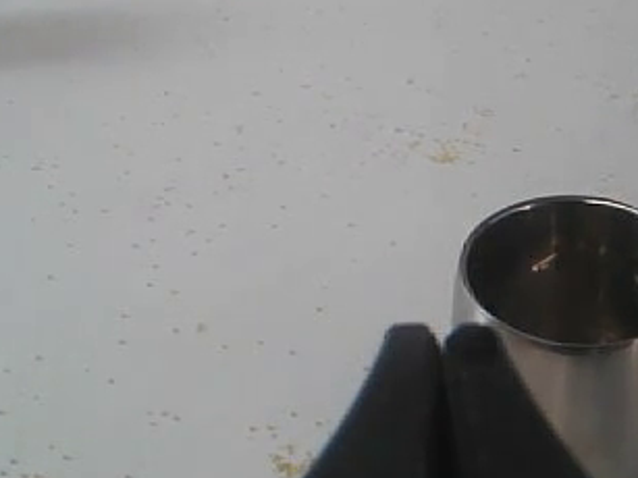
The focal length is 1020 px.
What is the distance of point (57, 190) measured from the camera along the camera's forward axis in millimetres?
477

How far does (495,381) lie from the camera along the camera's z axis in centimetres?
10.1

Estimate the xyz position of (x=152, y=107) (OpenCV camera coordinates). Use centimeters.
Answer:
(-8.5, -6.8, 53.1)

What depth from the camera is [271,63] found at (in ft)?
1.839

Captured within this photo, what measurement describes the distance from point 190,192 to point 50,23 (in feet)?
0.732

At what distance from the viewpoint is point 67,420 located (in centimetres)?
36.3

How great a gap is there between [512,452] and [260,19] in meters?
0.543

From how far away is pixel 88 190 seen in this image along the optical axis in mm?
474

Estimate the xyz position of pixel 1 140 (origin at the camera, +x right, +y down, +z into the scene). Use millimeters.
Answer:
(-154, -49, 518)

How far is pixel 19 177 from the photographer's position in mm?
488

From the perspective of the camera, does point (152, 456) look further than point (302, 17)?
No

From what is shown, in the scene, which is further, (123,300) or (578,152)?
(578,152)

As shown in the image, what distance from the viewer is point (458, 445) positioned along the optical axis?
91 millimetres

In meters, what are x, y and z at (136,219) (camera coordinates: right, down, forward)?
(-0.078, -0.009, 0.452)

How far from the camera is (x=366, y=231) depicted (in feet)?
1.400

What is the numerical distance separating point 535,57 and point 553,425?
0.300 meters

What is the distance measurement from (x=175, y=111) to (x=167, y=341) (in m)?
0.171

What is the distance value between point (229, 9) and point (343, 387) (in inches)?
13.21

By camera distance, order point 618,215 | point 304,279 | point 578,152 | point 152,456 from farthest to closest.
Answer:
point 578,152 > point 304,279 > point 152,456 > point 618,215

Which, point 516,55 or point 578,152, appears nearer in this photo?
point 578,152

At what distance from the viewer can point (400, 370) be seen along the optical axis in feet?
0.341

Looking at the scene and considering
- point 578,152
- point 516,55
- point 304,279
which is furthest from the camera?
point 516,55

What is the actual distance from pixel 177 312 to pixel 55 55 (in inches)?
9.93
